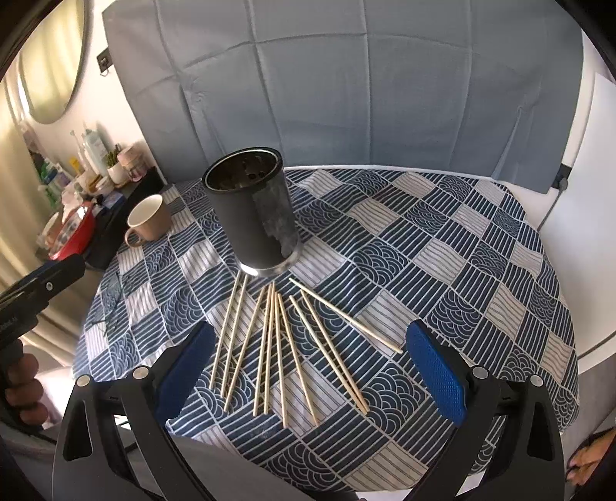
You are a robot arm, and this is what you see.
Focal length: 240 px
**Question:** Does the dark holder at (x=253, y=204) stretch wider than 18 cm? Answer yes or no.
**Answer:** no

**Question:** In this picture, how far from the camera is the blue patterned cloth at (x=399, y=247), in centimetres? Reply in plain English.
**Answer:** The camera sees the blue patterned cloth at (x=399, y=247) at a depth of 37.4 cm.

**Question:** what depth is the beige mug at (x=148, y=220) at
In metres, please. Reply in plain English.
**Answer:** The camera is separated from the beige mug at (x=148, y=220) by 0.405 m.

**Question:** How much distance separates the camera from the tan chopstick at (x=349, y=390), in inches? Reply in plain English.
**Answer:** From where the picture was taken, the tan chopstick at (x=349, y=390) is about 9.9 in away.

